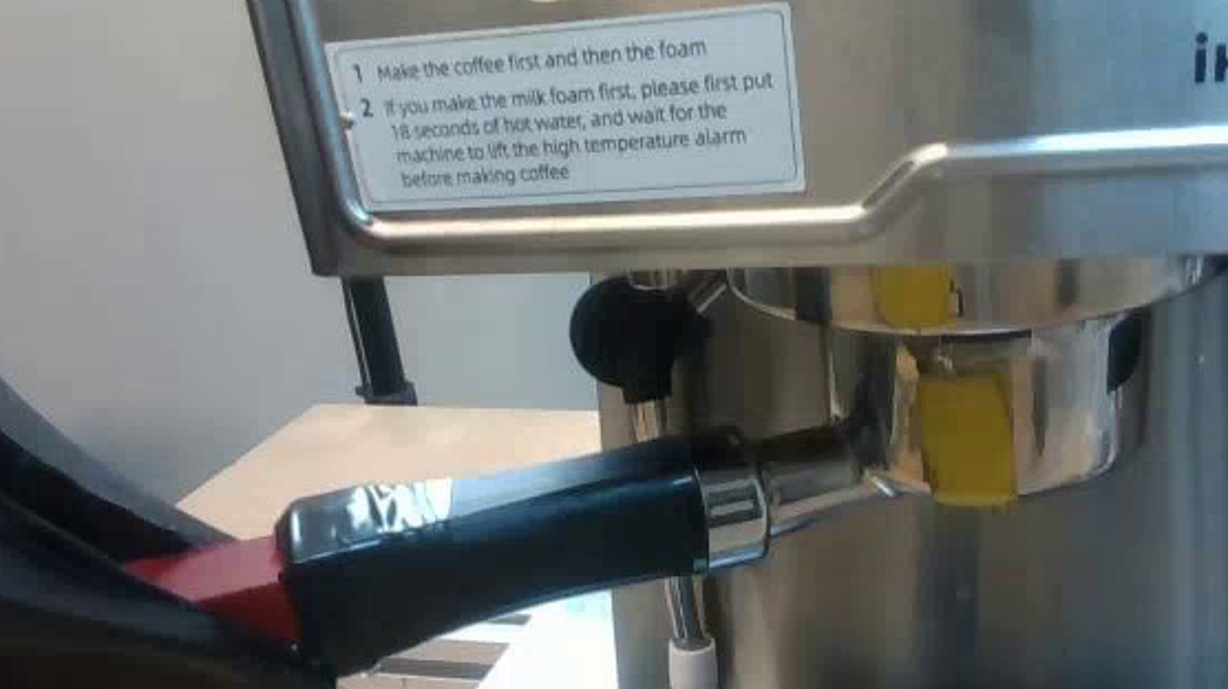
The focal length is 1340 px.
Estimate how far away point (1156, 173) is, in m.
0.18
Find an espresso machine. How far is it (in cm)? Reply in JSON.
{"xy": [1028, 82], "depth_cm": 17.5}
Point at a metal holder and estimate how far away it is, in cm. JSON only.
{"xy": [1006, 427], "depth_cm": 23.8}
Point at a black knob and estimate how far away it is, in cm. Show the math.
Location: (630, 336)
Opposite edges: (576, 303), (674, 359)
Size in pixels = sqrt((674 - 576)^2 + (359 - 303)^2) = 113 px
Physical size ≈ 2.7 cm
Depth = focal length * physical size / size in pixels = 1340 * 2.7 / 113 = 32.0 cm
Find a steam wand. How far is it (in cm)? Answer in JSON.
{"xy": [685, 612], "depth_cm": 35.2}
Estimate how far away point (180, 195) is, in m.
1.33
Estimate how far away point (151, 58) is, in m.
1.27
